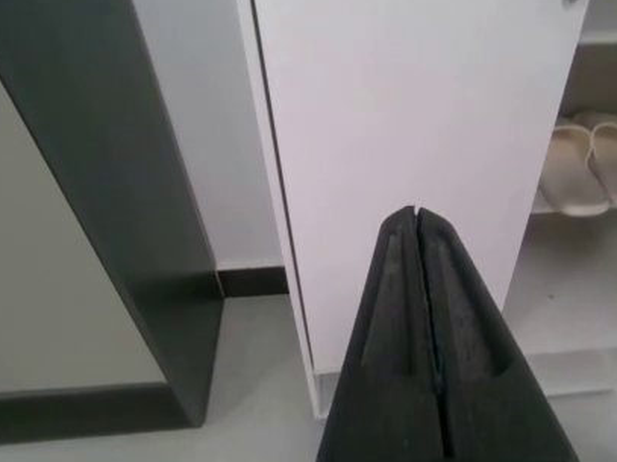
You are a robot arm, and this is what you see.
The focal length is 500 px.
Operator: Let me check the distance from the spot at (269, 405) to the beige slippers near (605, 164). In cm, please.
Robot: 55.0
Operator: How far away does the beige slippers near (605, 164) sit from the point where this was shot (cm)?
Robot: 52.7
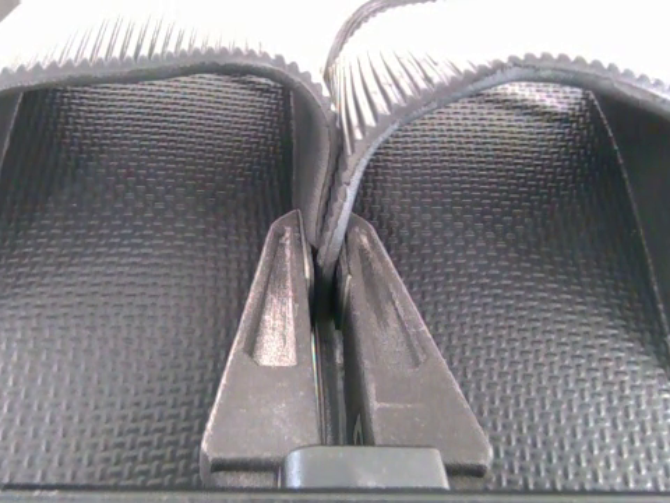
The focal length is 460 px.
Operator: Let me check the distance from the spot at (106, 221) to the spot at (563, 291). In cm, please.
Robot: 15.7
Operator: How far away does the spot at (106, 221) sit from the point where this was shot (cm)?
Robot: 14.6
